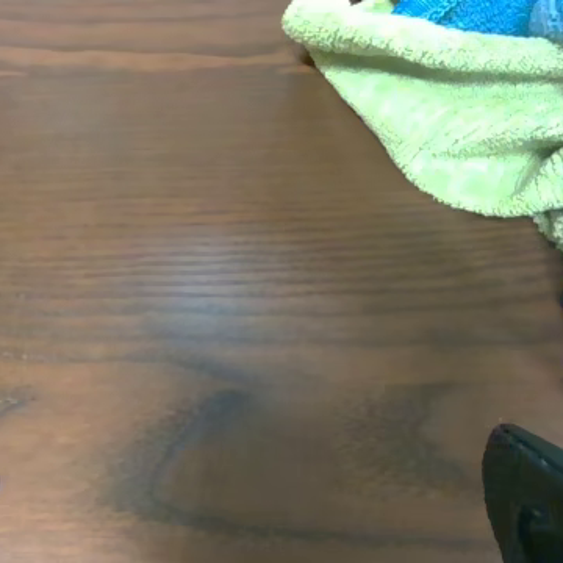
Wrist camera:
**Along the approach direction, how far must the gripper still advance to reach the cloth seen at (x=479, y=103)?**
Approx. 15.3 cm.

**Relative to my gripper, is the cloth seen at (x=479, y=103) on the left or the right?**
Right.

